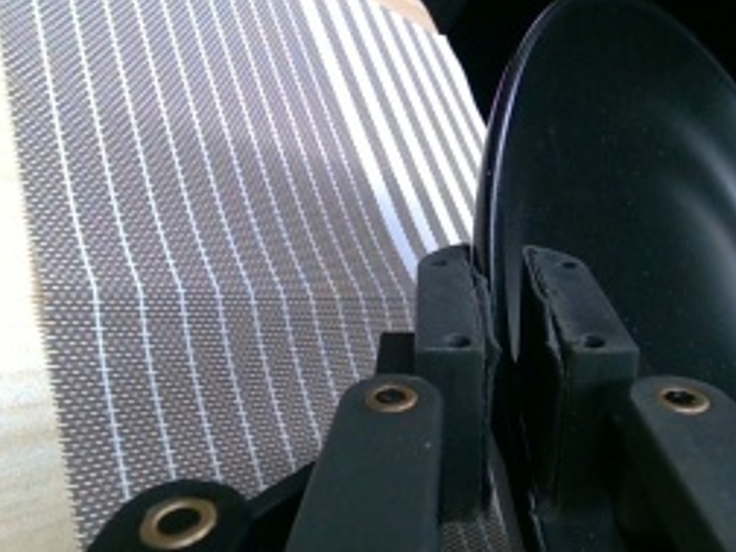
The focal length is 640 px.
> What's the length of the vector from pixel (603, 407) to pixel (316, 185) (m)? No need to be exact. Answer in JSON.
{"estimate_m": 0.22}
> How far away does pixel (173, 118) sit from the point where this was shot (m)? No need to be exact. Answer in JSON.
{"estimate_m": 0.24}
> Tell me how far into the scene pixel (462, 217) sits, measured from the camera. Give it in m. No need to be exact. Answer in JSON.
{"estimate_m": 0.35}
> Depth of pixel (316, 185) from the viewer (m)? No need to be exact. Answer in JSON.
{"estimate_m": 0.28}
> How much distance separates the camera from pixel (92, 299) (m)? No need to be exact. Answer in JSON.
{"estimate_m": 0.19}
